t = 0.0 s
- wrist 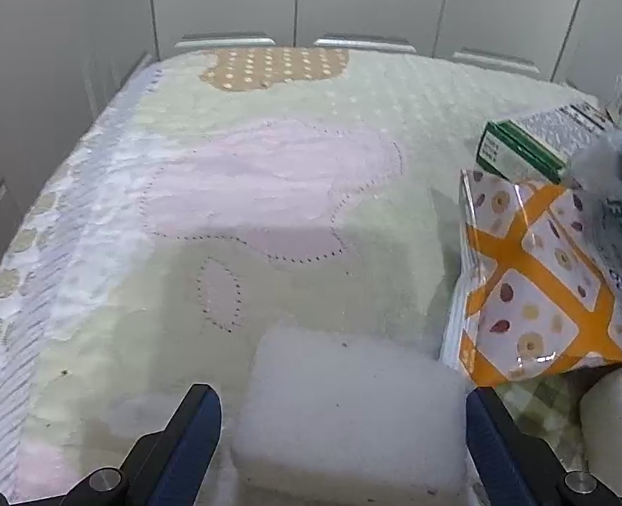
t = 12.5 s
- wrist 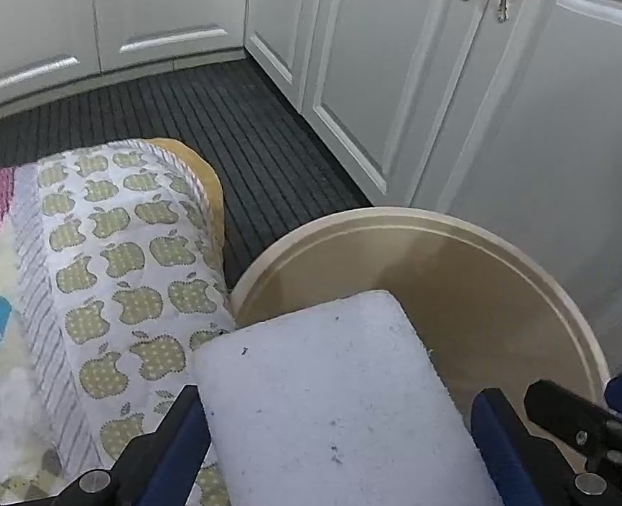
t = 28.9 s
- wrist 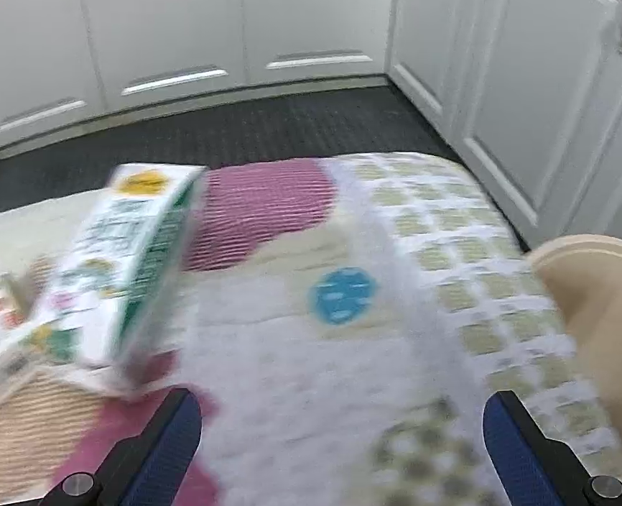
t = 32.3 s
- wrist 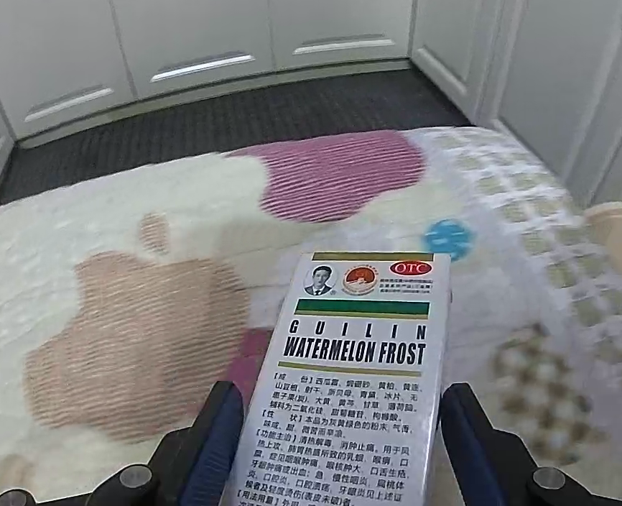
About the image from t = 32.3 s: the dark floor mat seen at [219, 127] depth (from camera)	1.24 m
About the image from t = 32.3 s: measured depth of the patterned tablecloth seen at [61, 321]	0.22 m
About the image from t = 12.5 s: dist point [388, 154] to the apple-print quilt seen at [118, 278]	0.70 m
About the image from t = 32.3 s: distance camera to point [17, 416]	0.18 m
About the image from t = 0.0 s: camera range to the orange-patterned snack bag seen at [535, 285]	0.12 m
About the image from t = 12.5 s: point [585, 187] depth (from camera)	0.45 m
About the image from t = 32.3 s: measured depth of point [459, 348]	0.20 m
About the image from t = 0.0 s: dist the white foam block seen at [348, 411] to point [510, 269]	0.07 m
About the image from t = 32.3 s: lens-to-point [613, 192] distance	0.69 m
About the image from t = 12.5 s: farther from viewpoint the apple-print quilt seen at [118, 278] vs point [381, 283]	point [381, 283]
